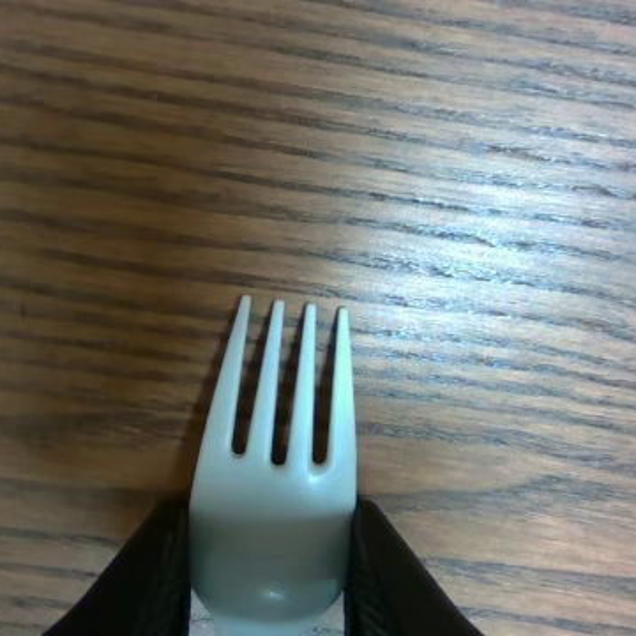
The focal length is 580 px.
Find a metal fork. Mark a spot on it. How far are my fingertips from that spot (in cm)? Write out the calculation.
Where the fingertips would meet: pixel (266, 523), depth ≈ 9.5 cm
Metal fork: pixel (272, 511), depth ≈ 8.9 cm
Forward = object depth − fingertip depth = 8.9 − 9.5 = -0.6 cm
Right of the fingertips ≈ 0.1 cm
Down from the fingertips ≈ -0.4 cm
Total distance = √(forward² + right² + down²) = √((-0.6)² + 0.1² + (-0.4)²) = 0.7 cm
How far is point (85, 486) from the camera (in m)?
0.098
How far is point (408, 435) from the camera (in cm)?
9.6
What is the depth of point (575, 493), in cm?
9.7
